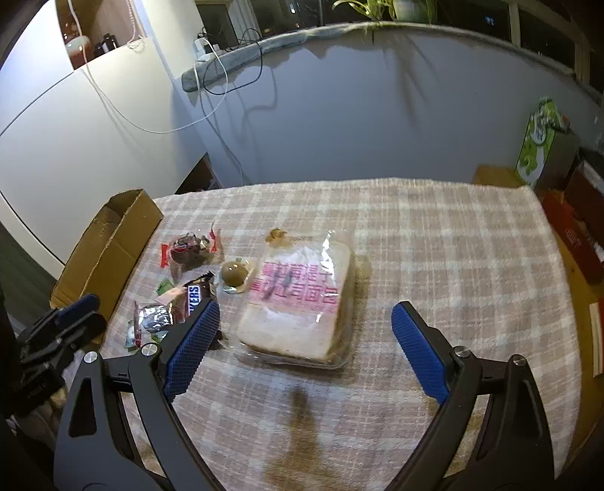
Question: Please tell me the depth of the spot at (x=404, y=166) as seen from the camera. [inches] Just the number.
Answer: 26.7

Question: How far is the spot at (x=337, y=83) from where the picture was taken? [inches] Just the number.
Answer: 20.6

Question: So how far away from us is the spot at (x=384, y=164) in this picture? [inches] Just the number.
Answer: 27.3

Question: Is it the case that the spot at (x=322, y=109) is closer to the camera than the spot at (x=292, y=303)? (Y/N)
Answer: N

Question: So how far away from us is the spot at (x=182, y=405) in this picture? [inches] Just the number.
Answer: 6.2

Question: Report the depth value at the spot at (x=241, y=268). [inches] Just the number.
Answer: 9.1

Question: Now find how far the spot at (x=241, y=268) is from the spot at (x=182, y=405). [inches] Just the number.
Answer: 6.2

